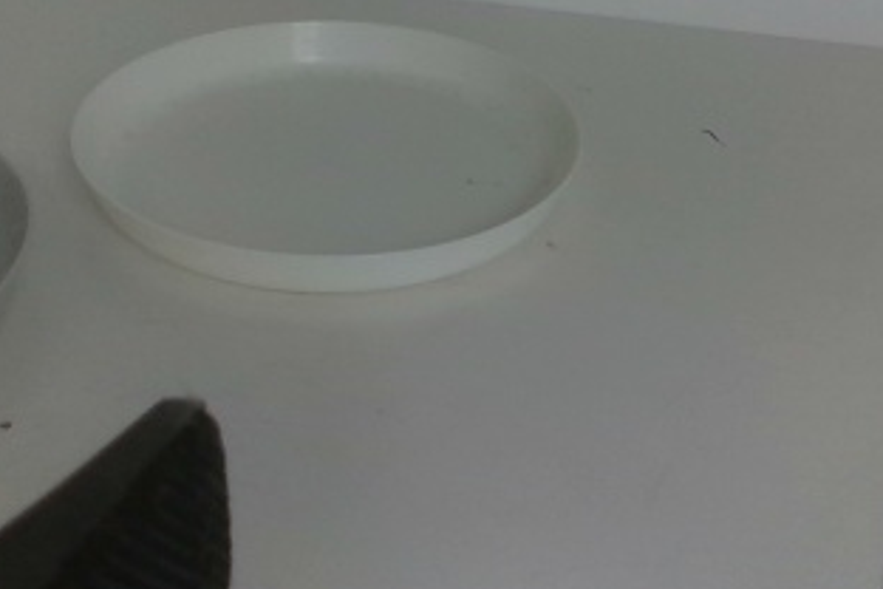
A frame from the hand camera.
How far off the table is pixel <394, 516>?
It's 0.000 metres up.
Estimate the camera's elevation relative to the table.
It's 0.249 metres up.
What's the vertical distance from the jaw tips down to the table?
The tips are 0.166 metres up.
